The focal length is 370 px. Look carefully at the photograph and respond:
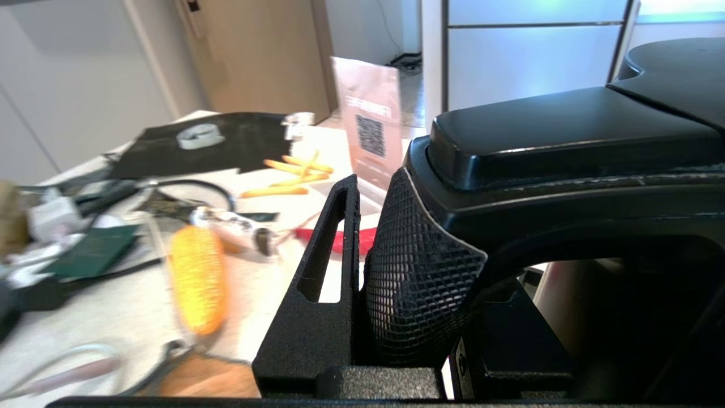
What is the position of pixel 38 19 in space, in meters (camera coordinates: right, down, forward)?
(-1.139, -0.665, 1.273)

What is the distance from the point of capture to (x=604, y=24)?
1293 mm

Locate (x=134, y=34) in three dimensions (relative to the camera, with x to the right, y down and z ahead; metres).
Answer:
(-0.987, -0.752, 1.562)

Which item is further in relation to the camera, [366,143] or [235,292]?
[366,143]

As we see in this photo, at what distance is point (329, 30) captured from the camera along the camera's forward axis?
283.4 centimetres

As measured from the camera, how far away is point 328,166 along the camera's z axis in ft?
1.748

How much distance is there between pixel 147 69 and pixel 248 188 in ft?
4.985

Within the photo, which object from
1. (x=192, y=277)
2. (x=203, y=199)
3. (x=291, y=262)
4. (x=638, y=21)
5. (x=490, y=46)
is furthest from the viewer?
(x=490, y=46)

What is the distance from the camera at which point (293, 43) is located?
256.3cm

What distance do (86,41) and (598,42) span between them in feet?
6.376

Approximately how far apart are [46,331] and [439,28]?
1.682 m

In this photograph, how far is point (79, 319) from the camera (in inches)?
13.82

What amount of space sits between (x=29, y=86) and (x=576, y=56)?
2.017 m

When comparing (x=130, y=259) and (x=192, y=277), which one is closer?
(x=192, y=277)

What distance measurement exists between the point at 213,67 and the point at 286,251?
203.3cm

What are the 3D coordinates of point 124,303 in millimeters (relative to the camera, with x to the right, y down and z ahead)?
(-238, 94, 360)

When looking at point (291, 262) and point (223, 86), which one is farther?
point (223, 86)

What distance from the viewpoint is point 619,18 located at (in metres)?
1.265

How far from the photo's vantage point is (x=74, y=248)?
1.338ft

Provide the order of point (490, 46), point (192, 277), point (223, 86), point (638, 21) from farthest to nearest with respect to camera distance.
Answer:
1. point (223, 86)
2. point (490, 46)
3. point (638, 21)
4. point (192, 277)

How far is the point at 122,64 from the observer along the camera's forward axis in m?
1.542

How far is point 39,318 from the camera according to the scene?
35.8 centimetres
